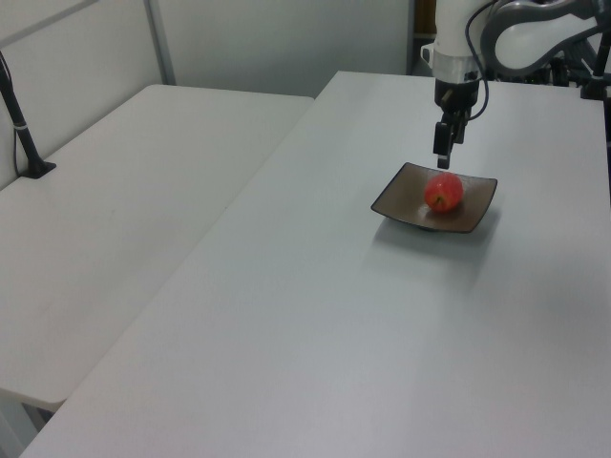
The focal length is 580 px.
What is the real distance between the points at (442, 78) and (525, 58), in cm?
17.4
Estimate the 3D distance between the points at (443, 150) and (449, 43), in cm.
18.7
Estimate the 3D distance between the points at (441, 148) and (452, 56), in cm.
16.6
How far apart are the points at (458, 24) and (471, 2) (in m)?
0.036
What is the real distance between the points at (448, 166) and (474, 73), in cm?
18.1
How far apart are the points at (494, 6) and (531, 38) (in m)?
0.115
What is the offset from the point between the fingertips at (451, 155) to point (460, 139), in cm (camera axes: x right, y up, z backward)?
2.4, 3.2, -2.0
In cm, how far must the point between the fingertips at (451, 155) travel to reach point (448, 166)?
5.1
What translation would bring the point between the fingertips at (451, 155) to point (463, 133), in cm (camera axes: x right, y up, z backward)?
2.6, 4.3, -0.8
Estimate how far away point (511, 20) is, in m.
0.814
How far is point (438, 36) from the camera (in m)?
0.952
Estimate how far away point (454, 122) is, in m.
1.030
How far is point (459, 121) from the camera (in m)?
1.039
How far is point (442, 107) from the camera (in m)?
1.021
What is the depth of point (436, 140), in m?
1.026
